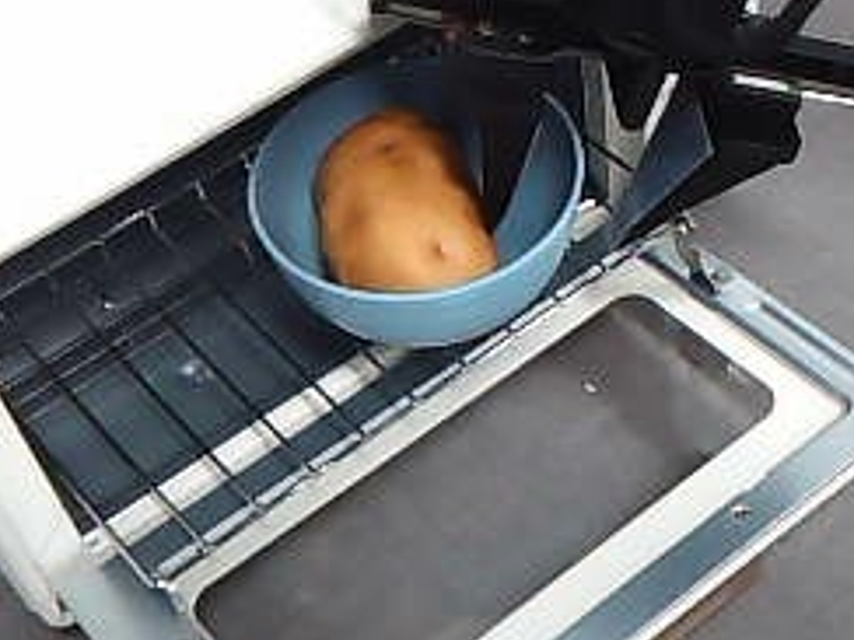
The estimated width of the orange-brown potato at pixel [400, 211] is 5 cm.
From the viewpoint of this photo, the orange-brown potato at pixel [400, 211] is 55 cm away.
